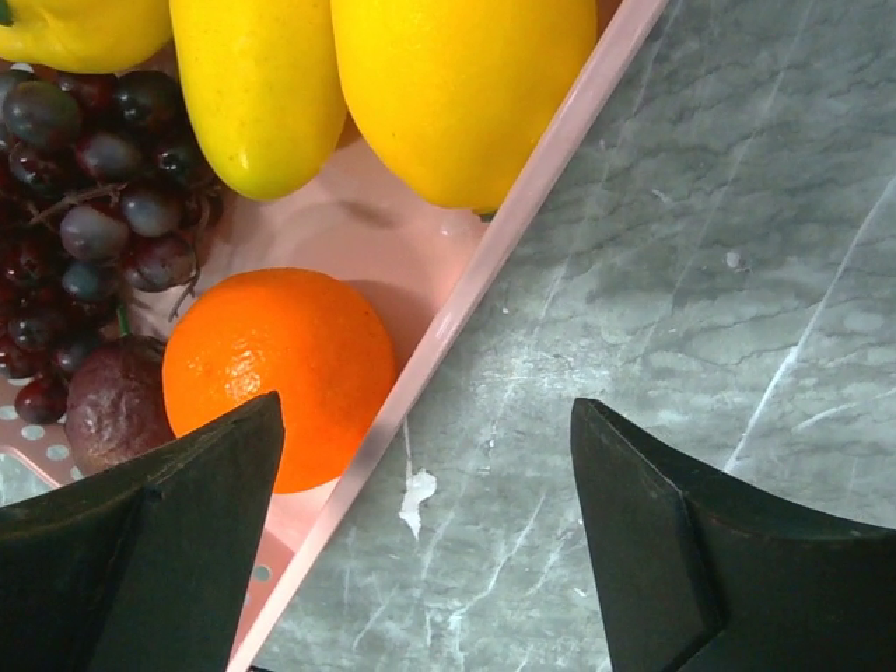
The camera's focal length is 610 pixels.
Q: For a narrow frame that holds only half the photo, right or left, which half should go in so the yellow pepper at [74, 35] is included?
A: left
Q: Should someone behind the camera, looking the same way, grab the yellow pepper at [74, 35] with their right or left hand if they want to reach across their body?
A: right
